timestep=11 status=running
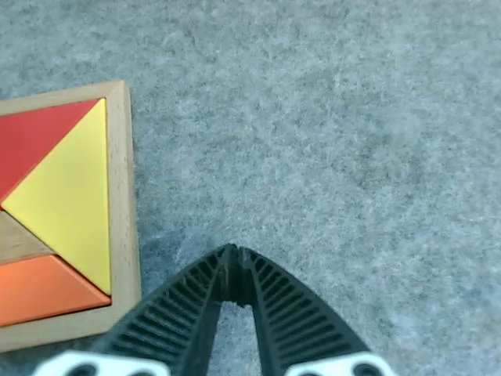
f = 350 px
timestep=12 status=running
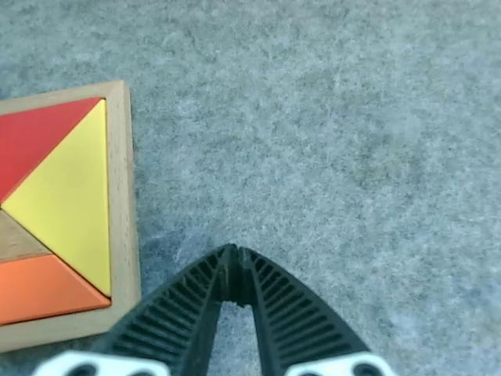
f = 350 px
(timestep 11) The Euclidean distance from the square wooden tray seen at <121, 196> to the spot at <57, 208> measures 3 cm.
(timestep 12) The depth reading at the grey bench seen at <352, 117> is 18 cm.
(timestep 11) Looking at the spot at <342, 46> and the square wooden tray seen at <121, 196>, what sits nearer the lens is the square wooden tray seen at <121, 196>.
